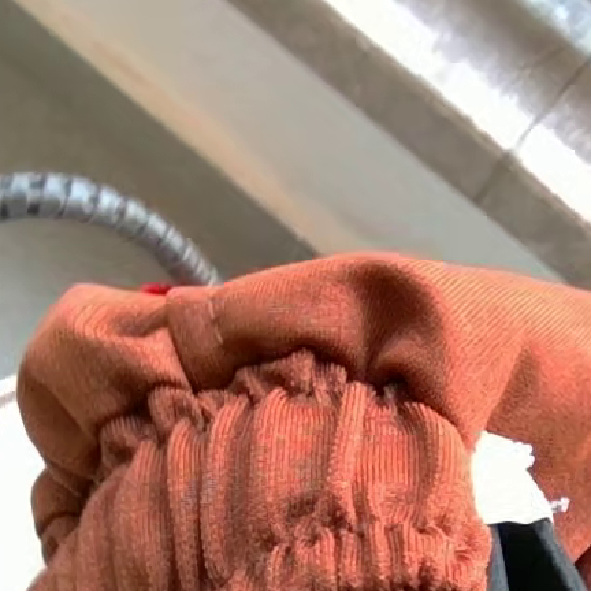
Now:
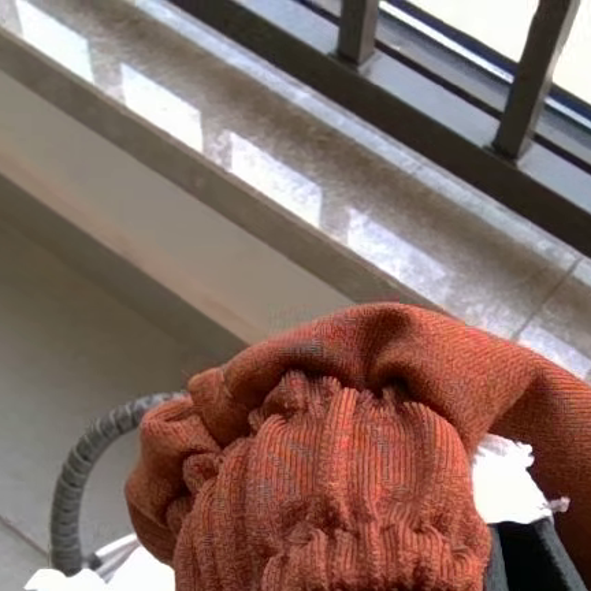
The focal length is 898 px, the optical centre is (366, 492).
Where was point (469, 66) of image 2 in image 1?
out of view
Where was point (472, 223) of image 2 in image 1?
out of view
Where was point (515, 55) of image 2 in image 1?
out of view
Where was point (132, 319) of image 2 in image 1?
out of view
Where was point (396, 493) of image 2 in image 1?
moved
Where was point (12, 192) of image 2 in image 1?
out of view
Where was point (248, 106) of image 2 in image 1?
out of view
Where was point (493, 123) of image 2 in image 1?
out of view
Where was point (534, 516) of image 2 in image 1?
on the gripper
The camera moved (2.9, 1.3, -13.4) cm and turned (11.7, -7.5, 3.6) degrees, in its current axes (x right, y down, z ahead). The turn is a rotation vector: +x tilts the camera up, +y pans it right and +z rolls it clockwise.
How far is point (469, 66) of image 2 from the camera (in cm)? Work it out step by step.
Same point in image 1: out of view, so can't triangulate
Depth ≈ 61.8 cm
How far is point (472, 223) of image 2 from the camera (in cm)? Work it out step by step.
Same point in image 1: out of view, so can't triangulate
Depth ≈ 62.2 cm
